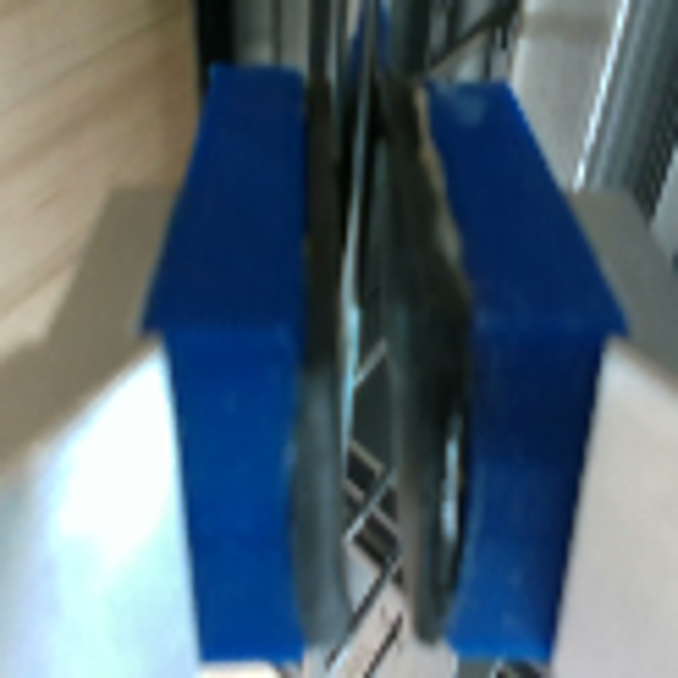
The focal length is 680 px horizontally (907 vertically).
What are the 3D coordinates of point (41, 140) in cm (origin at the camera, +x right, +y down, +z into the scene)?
(-6.7, -3.3, 15.4)

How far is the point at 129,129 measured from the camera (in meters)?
0.17

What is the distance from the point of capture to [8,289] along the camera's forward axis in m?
0.16

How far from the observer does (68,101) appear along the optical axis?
0.515 feet

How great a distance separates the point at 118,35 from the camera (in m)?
0.16

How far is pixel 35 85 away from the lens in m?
0.15

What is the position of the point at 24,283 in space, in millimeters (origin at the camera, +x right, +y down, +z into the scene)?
(-74, -10, 162)

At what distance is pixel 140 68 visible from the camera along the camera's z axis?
0.17 metres

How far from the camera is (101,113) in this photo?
0.17 meters

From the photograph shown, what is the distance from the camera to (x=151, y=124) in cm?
17.9

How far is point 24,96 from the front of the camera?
0.15m
